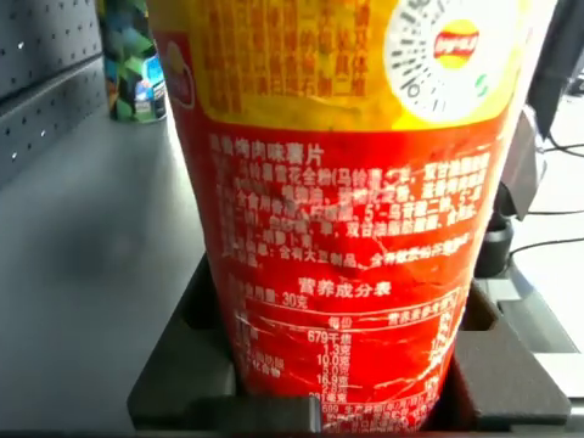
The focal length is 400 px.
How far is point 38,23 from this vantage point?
39.3cm

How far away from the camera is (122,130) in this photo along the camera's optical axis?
464 millimetres

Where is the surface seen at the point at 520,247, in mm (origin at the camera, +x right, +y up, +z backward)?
(334, -42, -577)

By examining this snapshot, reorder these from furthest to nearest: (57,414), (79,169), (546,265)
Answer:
(546,265), (79,169), (57,414)

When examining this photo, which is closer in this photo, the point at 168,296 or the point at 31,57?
the point at 168,296

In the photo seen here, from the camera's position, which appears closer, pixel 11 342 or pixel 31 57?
pixel 11 342

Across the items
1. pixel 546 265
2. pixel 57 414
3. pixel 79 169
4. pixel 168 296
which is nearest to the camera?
pixel 57 414

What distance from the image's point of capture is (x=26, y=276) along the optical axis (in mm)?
266

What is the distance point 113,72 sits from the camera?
453 millimetres

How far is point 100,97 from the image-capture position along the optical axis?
0.507 m

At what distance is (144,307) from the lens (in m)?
0.257

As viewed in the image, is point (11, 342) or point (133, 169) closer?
point (11, 342)

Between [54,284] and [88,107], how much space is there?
290mm

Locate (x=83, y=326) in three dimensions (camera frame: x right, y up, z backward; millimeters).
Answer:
(-126, -65, -239)

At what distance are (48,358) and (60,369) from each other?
0.036 ft

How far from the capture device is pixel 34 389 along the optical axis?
203mm

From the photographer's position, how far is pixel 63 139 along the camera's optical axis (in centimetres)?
42.5

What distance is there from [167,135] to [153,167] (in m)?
0.079

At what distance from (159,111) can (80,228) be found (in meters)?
0.225

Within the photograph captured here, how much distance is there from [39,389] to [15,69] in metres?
0.308

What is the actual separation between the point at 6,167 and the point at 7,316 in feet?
0.549

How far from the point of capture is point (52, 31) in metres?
0.417

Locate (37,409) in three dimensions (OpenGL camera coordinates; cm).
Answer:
(-12.6, -9.5, -19.5)
